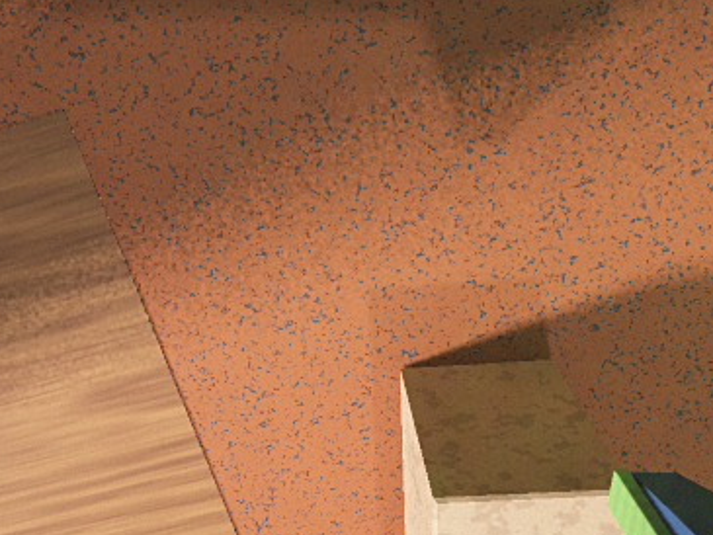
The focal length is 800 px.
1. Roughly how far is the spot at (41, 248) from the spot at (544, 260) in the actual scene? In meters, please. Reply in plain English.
Best guess: 0.122 m.
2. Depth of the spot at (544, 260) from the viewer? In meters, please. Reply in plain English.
That's 0.199 m.
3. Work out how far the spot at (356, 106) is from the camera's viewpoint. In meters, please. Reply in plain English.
I'd say 0.181 m.
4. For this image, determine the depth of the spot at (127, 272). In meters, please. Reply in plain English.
0.191 m, roughly.
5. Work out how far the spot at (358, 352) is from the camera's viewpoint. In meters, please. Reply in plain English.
0.205 m.
